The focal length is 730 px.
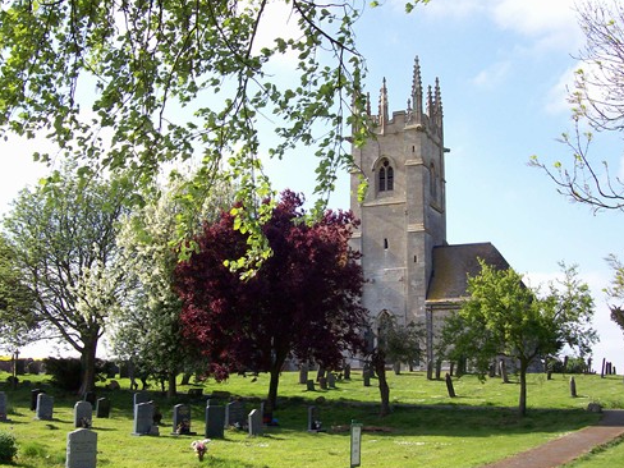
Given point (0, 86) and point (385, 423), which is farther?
point (385, 423)

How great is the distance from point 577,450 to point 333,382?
20.9 m

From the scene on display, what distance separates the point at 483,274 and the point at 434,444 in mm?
10021

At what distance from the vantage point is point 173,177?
886cm

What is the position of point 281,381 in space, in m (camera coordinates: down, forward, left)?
(8.41, 41.63, 1.71)

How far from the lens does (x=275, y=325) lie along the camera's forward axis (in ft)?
95.2

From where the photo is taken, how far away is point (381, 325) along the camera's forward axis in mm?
32414

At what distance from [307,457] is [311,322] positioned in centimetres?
1134

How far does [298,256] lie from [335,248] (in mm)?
1722

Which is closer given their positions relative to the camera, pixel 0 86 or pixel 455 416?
pixel 0 86

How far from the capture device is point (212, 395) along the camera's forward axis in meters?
33.7

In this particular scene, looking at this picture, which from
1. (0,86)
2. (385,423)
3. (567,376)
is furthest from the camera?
(567,376)

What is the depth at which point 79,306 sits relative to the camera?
34.8 metres

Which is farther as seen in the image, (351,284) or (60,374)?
(60,374)

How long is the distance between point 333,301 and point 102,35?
2122 cm

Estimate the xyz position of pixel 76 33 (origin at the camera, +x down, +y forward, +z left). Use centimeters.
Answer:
(-252, 912, 297)

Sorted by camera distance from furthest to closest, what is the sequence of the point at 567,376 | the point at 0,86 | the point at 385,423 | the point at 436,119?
the point at 436,119 → the point at 567,376 → the point at 385,423 → the point at 0,86

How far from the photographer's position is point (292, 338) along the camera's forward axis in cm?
2905

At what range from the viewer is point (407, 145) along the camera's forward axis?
65.1 m

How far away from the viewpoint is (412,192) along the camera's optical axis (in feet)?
208

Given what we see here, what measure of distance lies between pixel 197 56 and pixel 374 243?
181 ft

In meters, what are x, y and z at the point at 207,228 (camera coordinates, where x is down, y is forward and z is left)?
(-0.24, 30.27, 4.33)

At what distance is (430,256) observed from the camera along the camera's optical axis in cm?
6296
